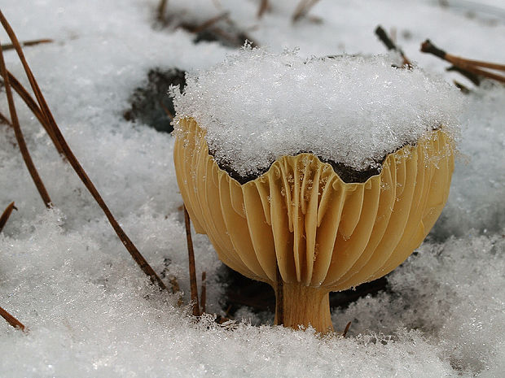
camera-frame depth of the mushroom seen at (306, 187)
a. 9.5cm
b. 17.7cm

a

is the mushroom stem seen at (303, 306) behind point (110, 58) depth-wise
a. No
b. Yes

a

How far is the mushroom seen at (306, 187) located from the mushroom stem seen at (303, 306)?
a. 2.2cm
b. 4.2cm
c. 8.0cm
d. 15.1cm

a

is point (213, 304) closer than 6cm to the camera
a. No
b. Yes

a

